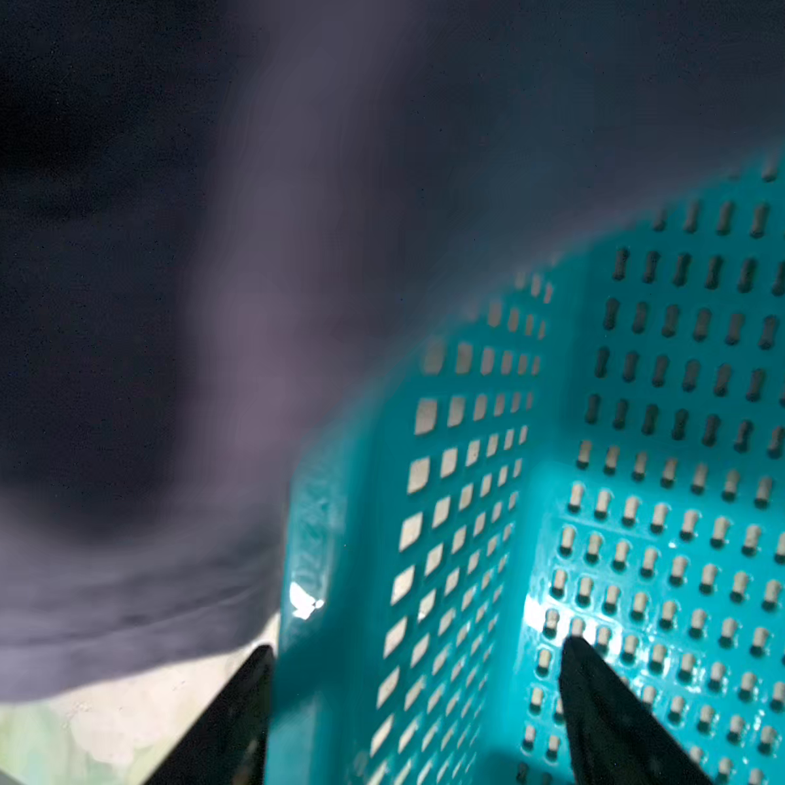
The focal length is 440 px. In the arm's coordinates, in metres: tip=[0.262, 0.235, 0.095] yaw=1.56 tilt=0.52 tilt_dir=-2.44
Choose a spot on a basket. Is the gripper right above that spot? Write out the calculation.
Basket: at (700, 459)
Going straight down, the gripper lands at: (440, 604)
Offset right in the picture ~ 0.074 m
Offset up in the picture ~ 0.029 m
Picture right, in the arm's axes = (cos(yaw), sin(yaw)) = (cos(1.56), sin(1.56)) = (0.011, 1.000)
Picture up, in the arm's axes = (-sin(yaw), cos(yaw)) = (-1.000, 0.011)
Move = offset right * picture right + offset up * picture up = 0.074 * (0.011, 1.000) + 0.029 * (-1.000, 0.011) = (-0.028, 0.074) m
Target = tip + move = (0.262, 0.235) + (-0.028, 0.074) = (0.234, 0.309) m
Distance to move = sqrt((-0.028)**2 + 0.074**2) = 0.079 m
Lined up (within 0.02 m)? 0.079 >= 0.02, so no
